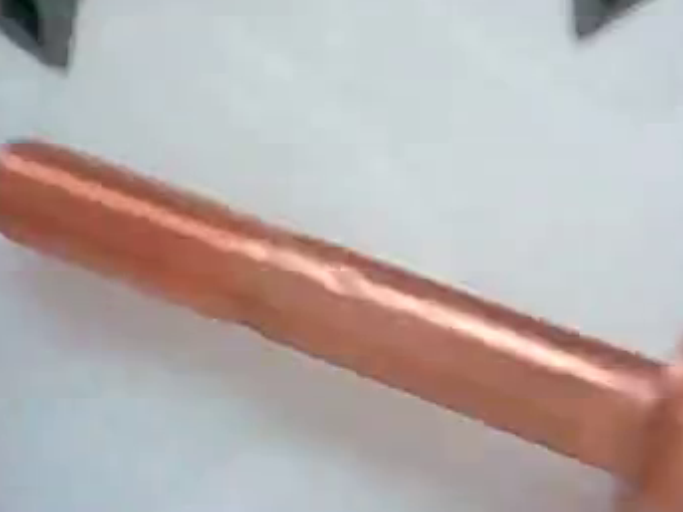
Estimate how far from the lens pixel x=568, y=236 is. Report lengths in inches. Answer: 7.6 in
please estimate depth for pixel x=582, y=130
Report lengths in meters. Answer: 0.180 m
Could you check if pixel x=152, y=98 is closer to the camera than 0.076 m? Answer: no
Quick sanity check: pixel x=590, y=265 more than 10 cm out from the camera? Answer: yes
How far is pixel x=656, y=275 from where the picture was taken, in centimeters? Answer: 19.9 cm
